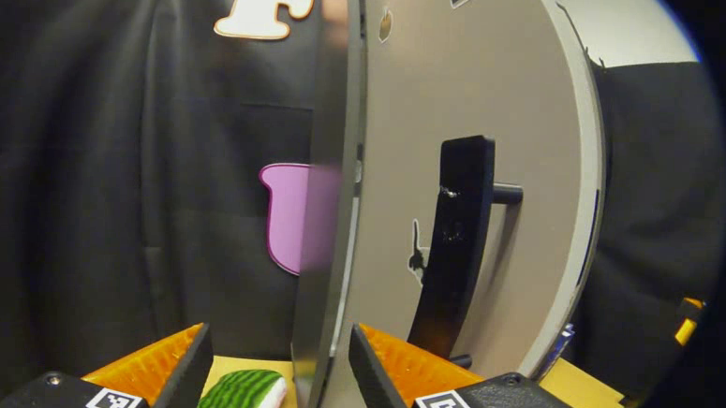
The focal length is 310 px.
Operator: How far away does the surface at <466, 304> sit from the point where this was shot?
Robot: 112 mm
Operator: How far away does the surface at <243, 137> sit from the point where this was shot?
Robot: 610 mm
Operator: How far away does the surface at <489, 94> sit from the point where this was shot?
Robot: 148 mm
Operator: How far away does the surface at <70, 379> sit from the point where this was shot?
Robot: 41 mm
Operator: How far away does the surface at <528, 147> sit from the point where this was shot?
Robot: 125 mm
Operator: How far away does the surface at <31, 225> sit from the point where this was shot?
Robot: 220 mm
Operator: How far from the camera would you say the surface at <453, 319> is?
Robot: 114 mm
